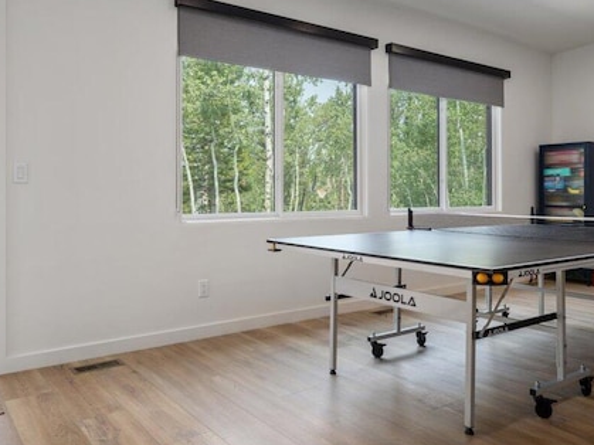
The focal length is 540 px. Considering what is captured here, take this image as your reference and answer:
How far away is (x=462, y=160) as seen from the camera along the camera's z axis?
6.08m

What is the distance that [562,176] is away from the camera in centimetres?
648

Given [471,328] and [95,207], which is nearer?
[471,328]

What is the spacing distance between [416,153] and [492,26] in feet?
5.52

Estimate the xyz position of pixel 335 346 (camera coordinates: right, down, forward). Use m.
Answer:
(0.23, 0.73, 3.19)

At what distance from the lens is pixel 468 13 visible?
17.5ft

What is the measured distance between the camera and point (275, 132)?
4.45 meters

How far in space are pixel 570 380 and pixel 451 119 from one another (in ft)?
12.2

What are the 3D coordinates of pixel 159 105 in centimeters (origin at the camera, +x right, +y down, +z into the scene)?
(-97, -82, 376)

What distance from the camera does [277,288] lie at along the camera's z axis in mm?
4381

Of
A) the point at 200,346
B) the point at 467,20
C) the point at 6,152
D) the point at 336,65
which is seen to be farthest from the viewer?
the point at 467,20

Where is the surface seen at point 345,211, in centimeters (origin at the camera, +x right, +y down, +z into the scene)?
(44, -10, 490)

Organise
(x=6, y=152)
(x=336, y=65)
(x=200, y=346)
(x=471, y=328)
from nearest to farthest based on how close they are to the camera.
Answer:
(x=471, y=328)
(x=6, y=152)
(x=200, y=346)
(x=336, y=65)

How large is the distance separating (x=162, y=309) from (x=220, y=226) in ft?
2.42

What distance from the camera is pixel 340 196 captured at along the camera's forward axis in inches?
193

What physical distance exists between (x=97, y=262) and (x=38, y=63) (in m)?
1.30

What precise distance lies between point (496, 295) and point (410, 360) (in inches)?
92.7

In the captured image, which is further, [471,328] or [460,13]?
[460,13]

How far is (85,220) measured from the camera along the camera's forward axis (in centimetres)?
348

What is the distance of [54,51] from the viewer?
10.9 feet

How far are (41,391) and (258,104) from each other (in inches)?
103

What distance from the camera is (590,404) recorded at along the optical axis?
273cm

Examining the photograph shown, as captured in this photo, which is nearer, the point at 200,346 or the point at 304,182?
the point at 200,346
